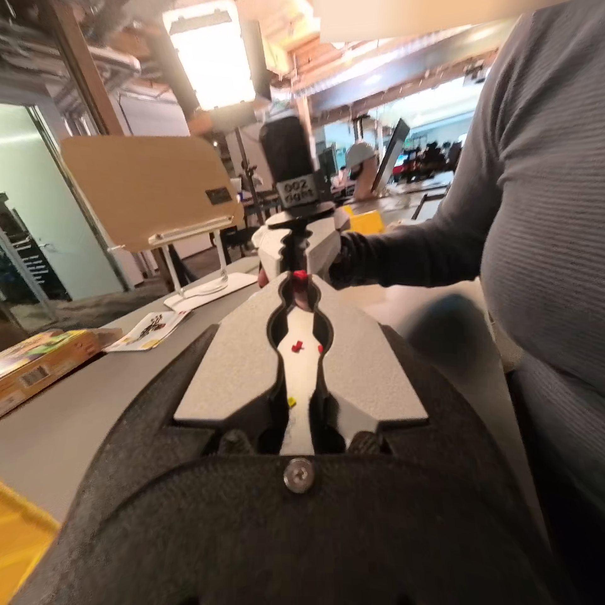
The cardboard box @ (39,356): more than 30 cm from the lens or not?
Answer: Yes.
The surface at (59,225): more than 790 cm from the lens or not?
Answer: No.
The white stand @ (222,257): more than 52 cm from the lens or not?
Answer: Yes.
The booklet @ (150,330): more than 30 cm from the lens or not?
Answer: Yes.
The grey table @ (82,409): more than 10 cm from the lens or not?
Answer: Yes.
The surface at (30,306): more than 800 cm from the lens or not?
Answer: No.
